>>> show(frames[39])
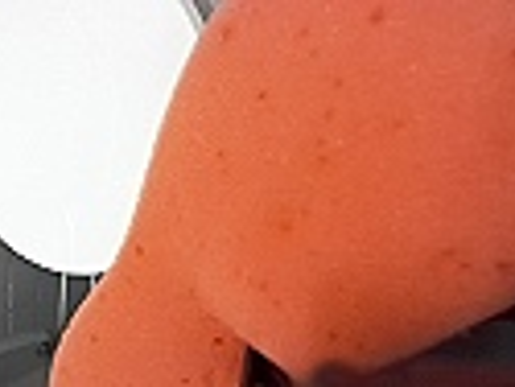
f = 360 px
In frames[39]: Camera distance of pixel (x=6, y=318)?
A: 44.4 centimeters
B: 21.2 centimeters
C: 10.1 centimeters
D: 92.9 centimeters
D
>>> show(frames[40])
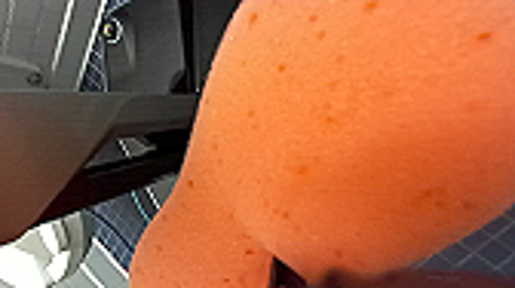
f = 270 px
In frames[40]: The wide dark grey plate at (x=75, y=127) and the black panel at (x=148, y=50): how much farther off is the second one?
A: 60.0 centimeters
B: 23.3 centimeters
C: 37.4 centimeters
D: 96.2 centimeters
C
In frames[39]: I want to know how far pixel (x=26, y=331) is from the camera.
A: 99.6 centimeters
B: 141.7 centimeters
A
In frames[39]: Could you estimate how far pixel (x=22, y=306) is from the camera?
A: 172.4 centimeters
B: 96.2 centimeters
B
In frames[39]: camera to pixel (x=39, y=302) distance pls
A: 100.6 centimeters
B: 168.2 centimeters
A
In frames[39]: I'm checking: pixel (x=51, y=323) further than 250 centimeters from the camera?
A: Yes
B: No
B
